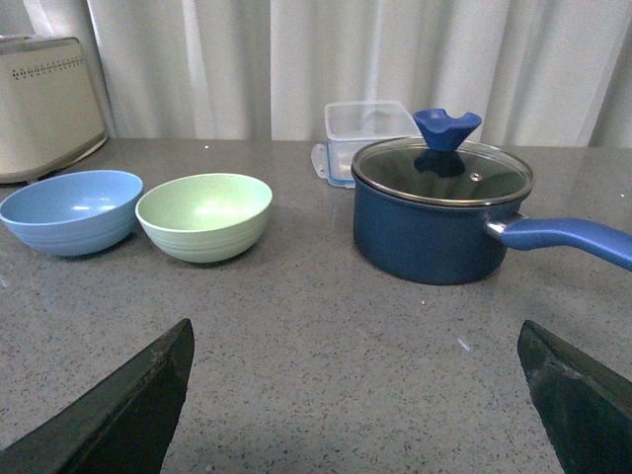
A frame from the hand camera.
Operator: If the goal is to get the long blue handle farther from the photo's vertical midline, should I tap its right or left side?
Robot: left
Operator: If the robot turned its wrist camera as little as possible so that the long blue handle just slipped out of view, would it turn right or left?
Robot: left
